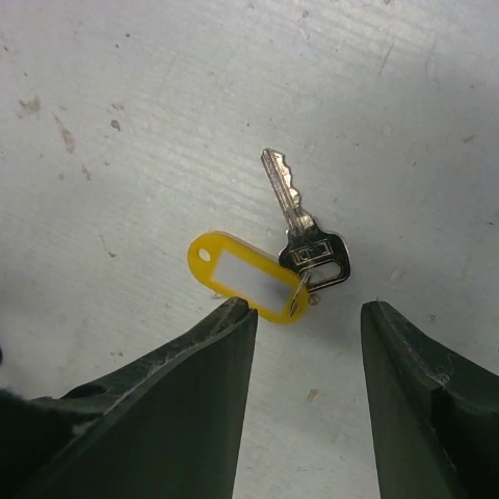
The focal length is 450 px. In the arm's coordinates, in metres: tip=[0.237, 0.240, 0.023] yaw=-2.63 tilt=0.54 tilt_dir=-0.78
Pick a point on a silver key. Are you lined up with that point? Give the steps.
Silver key: pixel (316, 248)
Going straight down, the gripper lands at: (314, 281)
Gap right in the picture ≈ 0.001 m
Gap up in the picture ≈ 0.013 m
Picture right, in the arm's axes = (cos(yaw), sin(yaw)) = (cos(-2.63), sin(-2.63)) = (-0.872, -0.490)
Picture up, in the arm's axes = (-sin(yaw), cos(yaw)) = (0.490, -0.872)
Move = gap right × picture right + gap up × picture up = 0.001 × (-0.872, -0.490) + 0.013 × (0.490, -0.872) = (0.005, -0.012) m
Goal = tip + move = (0.237, 0.240) + (0.005, -0.012) = (0.242, 0.228) m
Distance to move = √(0.005² + (-0.012)²) = 0.013 m
Lined up (within 0.02 m)? 0.013 < 0.02, so yes
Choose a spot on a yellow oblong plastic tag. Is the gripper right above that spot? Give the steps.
Yellow oblong plastic tag: pixel (231, 265)
Going straight down, the gripper lands at: (314, 281)
Gap right in the picture ≈ -0.032 m
Gap up in the picture ≈ 0.004 m
Picture right, in the arm's axes = (cos(yaw), sin(yaw)) = (cos(-2.63), sin(-2.63)) = (-0.872, -0.490)
Picture up, in the arm's axes = (-sin(yaw), cos(yaw)) = (0.490, -0.872)
Move = gap right × picture right + gap up × picture up = -0.032 × (-0.872, -0.490) + 0.004 × (0.490, -0.872) = (0.030, 0.012) m
Goal = tip + move = (0.237, 0.240) + (0.030, 0.012) = (0.267, 0.252) m
Distance to move = √(0.030² + 0.012²) = 0.032 m
Lined up (within 0.02 m)? 0.032 ≥ 0.02, so no
